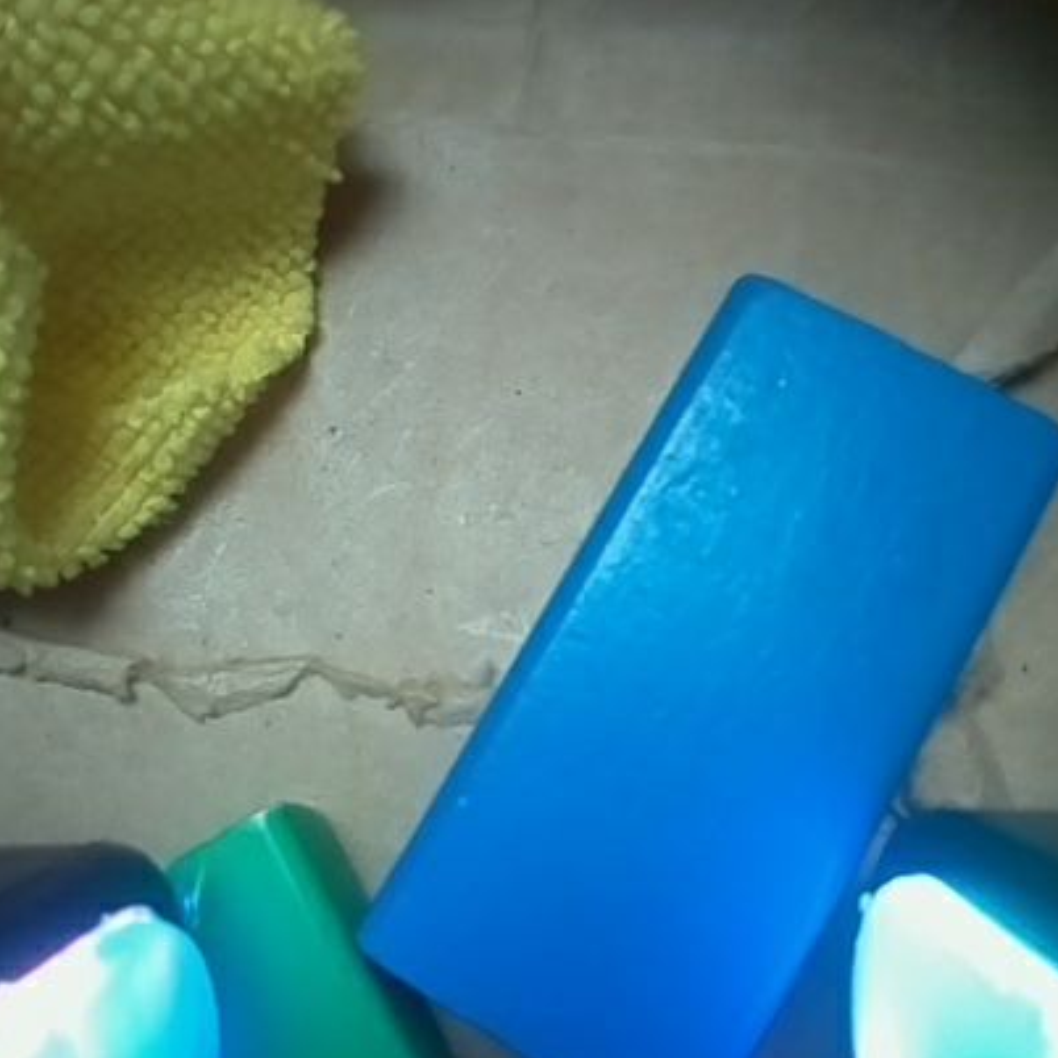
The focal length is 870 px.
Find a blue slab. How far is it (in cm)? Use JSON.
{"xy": [630, 861], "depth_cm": 6.5}
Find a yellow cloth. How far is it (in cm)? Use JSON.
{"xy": [3, 193], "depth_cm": 6.4}
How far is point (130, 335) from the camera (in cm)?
7.8
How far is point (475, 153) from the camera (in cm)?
9.1
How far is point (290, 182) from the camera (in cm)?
8.0
